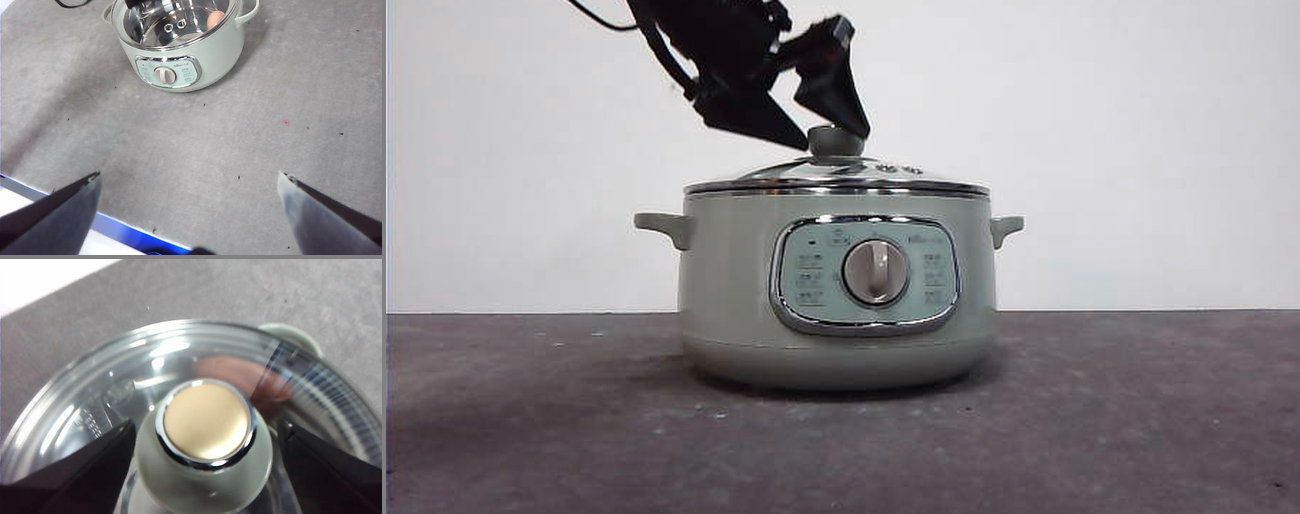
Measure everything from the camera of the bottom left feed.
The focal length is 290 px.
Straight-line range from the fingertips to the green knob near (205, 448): 0.010 m.
